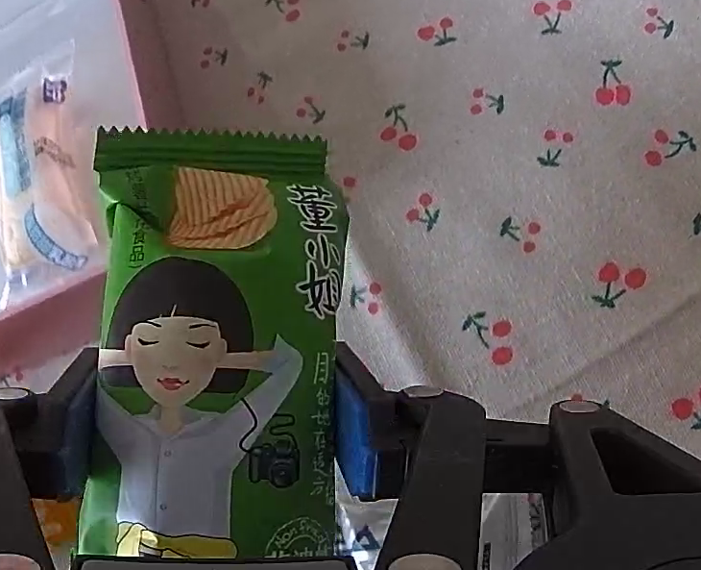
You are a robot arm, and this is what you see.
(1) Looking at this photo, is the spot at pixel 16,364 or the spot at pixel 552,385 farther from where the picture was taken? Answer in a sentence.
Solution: The spot at pixel 16,364 is the more distant one.
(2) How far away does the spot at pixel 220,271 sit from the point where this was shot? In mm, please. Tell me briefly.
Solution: Looks like 111 millimetres.
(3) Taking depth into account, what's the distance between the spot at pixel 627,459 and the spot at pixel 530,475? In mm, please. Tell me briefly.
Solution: 13 millimetres or so.
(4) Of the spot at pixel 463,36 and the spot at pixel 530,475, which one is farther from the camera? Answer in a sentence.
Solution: The farther one is the spot at pixel 463,36.
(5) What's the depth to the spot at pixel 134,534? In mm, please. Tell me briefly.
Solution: Somewhere near 101 millimetres.
